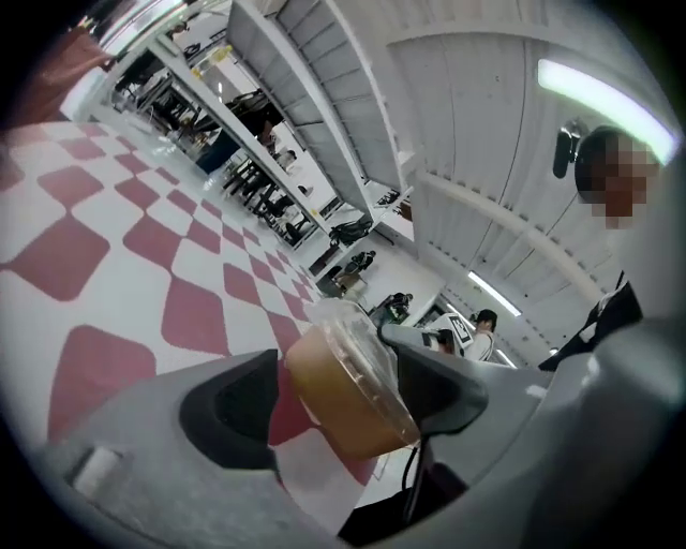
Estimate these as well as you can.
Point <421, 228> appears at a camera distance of 3.5 m.
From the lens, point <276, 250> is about 0.6 m away.
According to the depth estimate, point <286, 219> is 3.8 m from the camera.
